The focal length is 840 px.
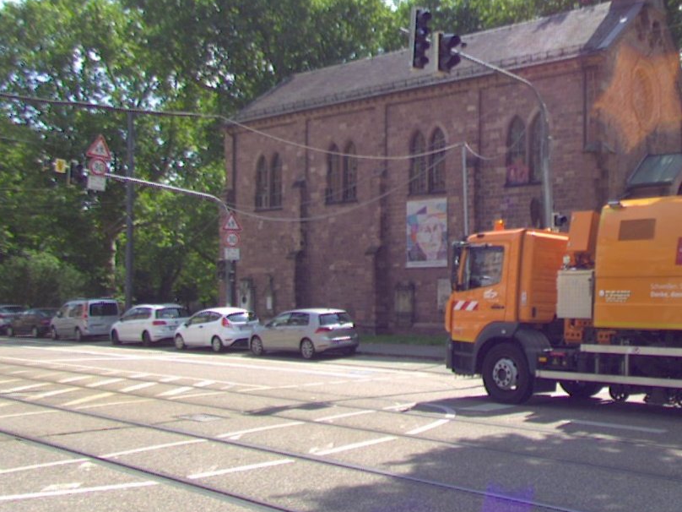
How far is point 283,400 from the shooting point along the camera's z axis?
1251cm

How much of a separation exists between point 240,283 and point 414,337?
1222cm

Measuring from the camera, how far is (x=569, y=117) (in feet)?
91.8

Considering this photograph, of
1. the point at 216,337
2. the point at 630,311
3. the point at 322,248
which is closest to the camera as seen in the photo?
the point at 630,311

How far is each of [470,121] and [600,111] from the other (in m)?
5.25

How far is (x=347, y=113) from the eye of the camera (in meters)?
35.3

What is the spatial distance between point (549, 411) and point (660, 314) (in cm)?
195

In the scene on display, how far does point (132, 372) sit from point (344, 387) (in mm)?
5601

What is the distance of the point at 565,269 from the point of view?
1256 centimetres

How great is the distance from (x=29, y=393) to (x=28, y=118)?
1802 inches

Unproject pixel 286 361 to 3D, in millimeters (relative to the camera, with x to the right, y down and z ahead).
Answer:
(-1329, 2654, 22259)

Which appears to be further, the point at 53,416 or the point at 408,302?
the point at 408,302

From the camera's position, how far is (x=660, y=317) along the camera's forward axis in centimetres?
1061

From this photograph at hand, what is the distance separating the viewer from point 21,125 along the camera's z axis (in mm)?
51649

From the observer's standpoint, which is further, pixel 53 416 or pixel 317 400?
pixel 317 400

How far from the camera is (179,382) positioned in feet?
51.4

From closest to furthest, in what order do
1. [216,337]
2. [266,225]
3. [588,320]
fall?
[588,320], [216,337], [266,225]

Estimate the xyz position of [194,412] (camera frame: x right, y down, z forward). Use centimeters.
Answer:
(-185, 198, 1134)

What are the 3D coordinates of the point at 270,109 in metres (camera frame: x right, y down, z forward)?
(-2.94, -6.26, 38.22)

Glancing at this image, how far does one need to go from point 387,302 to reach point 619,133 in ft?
36.1

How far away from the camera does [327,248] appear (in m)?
36.0

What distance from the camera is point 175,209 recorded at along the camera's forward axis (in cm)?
5895

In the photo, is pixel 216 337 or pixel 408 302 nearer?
pixel 216 337
